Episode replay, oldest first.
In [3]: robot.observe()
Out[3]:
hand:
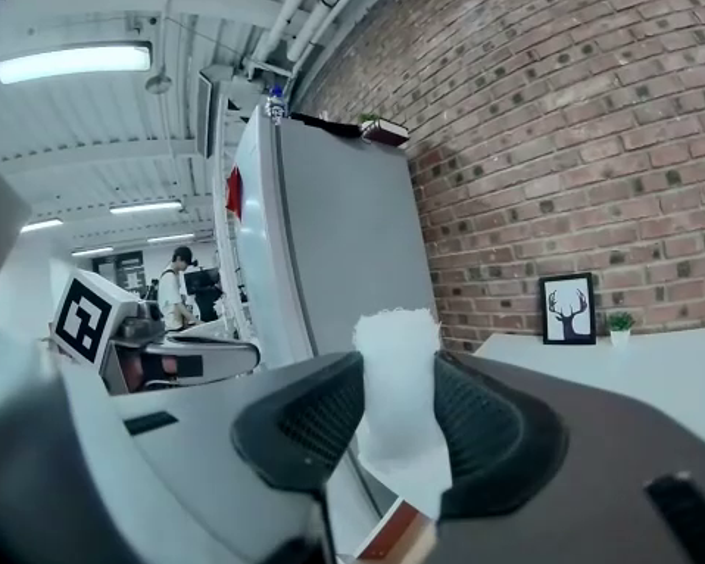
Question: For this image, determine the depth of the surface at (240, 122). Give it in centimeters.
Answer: 92.0cm

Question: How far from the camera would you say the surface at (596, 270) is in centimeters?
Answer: 38.8cm

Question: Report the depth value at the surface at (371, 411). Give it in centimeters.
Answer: 11.2cm

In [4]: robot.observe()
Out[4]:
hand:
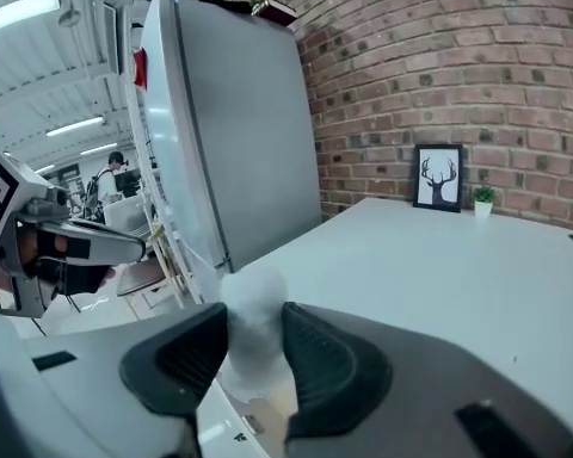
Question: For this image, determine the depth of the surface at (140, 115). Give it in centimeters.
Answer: 59.2cm

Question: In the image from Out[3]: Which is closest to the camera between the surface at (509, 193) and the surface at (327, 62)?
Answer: the surface at (509, 193)

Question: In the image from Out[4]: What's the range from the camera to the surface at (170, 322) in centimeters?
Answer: 7.0cm

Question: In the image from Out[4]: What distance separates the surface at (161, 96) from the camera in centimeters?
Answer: 34.2cm

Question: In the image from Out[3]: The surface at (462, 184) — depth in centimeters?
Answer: 66.1cm

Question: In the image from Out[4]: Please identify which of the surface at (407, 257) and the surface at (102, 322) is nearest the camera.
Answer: the surface at (407, 257)

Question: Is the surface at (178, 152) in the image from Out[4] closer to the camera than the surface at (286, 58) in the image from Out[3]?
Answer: yes

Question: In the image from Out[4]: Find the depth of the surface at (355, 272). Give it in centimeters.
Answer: 33.8cm

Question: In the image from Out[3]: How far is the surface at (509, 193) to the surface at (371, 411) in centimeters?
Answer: 71.3cm

